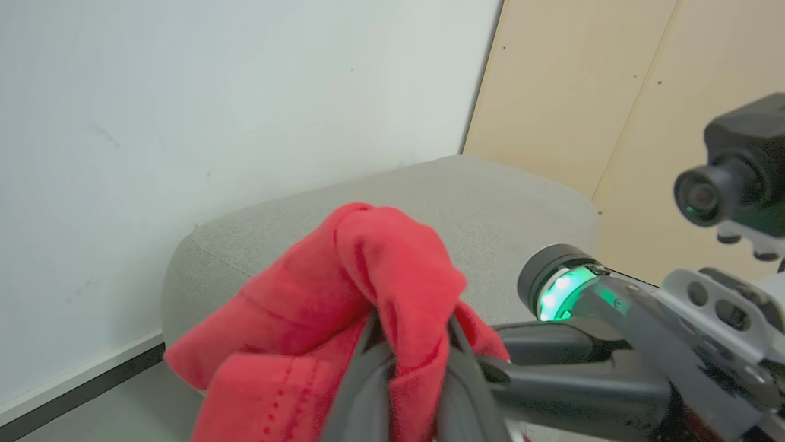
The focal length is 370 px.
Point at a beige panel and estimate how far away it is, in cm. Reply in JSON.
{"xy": [636, 90], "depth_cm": 127.4}
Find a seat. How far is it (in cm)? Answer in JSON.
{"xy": [492, 204], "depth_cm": 75.5}
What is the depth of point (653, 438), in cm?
12.8
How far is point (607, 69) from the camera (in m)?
1.29
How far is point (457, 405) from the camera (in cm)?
6.9
